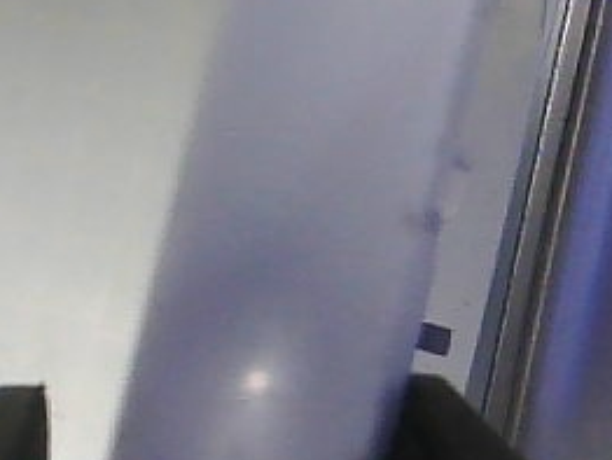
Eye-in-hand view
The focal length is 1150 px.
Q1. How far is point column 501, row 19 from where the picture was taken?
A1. 28.8 cm.

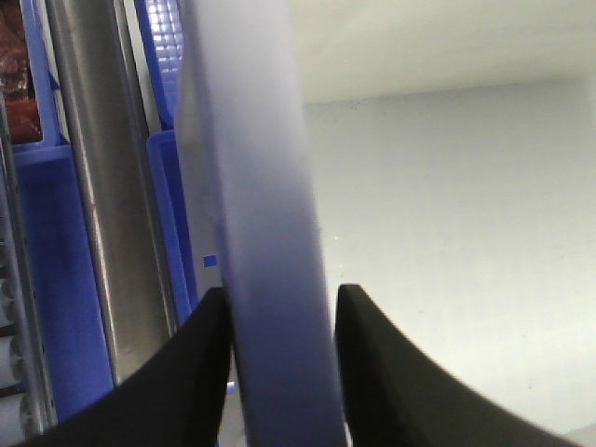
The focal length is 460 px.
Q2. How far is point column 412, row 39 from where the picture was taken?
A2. 22.4 cm.

